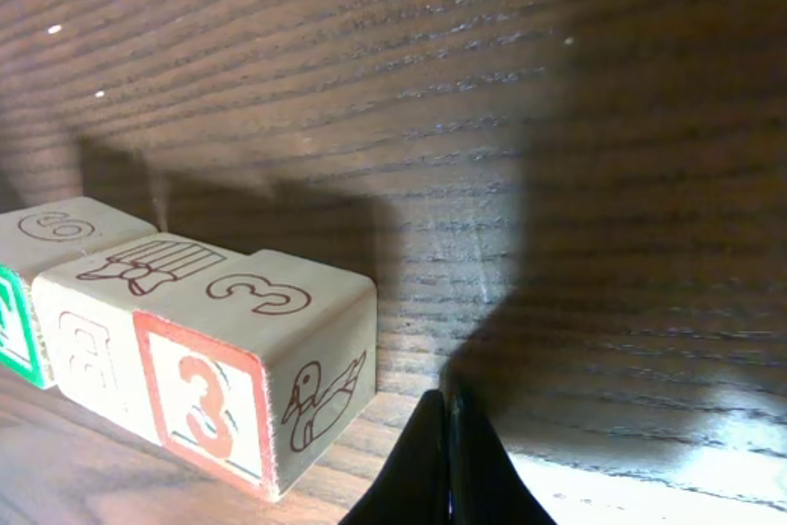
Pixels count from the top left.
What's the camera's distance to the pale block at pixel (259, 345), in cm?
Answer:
7.2 cm from the camera.
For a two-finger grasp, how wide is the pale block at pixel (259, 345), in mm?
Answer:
40 mm
